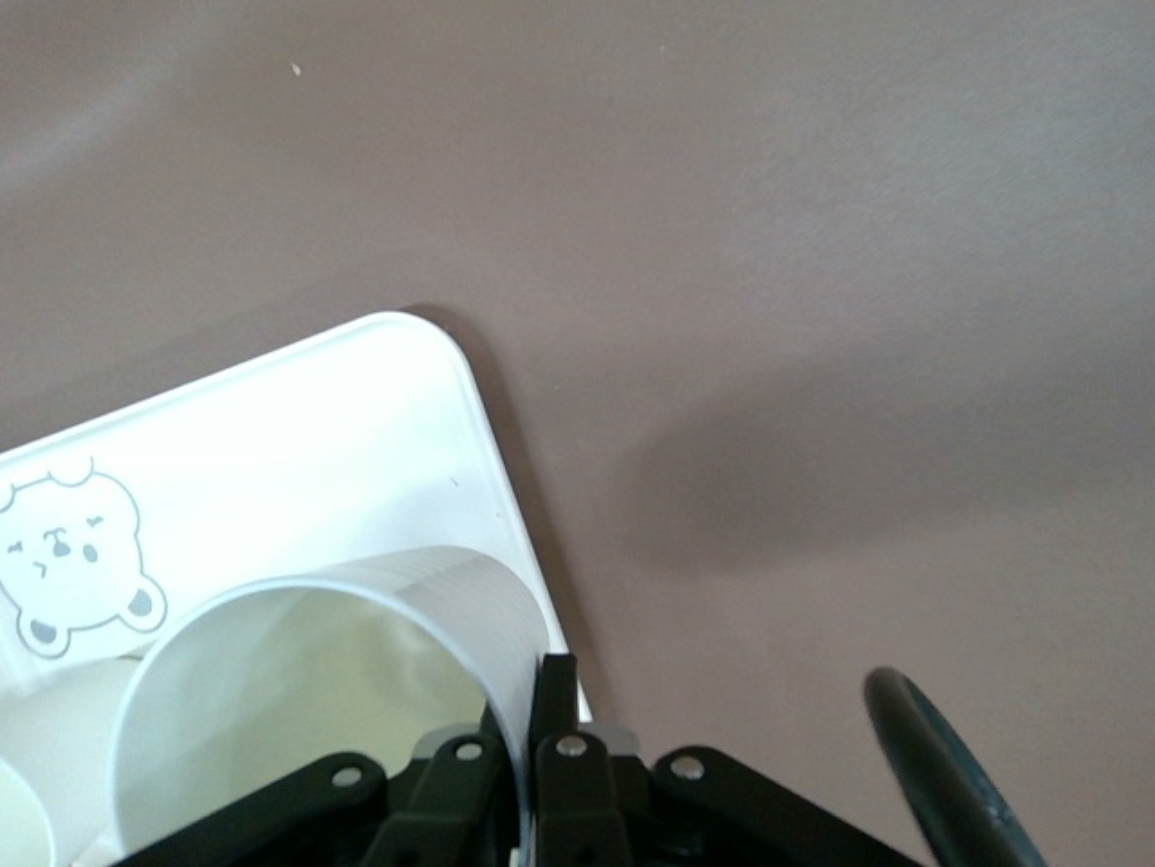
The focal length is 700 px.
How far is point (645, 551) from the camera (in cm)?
28.6
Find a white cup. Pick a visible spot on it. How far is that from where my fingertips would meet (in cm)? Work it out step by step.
Where the fingertips would meet: pixel (535, 690), depth ≈ 16.4 cm
White cup: pixel (379, 651), depth ≈ 20.4 cm
Forward = object depth - fingertip depth = 20.4 - 16.4 = 4.0 cm
Right of the fingertips ≈ -4.8 cm
Down from the fingertips ≈ 0.3 cm
Distance = sqrt(forward^2 + right^2 + down^2) = sqrt(4.0^2 + (-4.8)^2 + 0.3^2) = 6.3 cm
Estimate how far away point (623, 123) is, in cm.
25.9
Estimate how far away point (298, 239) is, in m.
0.29
